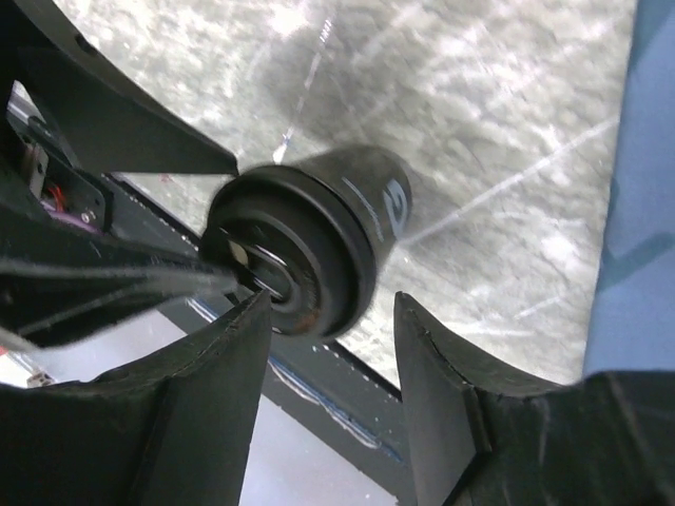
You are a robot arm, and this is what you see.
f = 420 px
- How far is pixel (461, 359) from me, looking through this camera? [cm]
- 9 centimeters
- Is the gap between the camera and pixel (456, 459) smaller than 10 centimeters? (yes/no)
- yes
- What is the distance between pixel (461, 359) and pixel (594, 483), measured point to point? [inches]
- 2 inches
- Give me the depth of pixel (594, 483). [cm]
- 4 centimeters
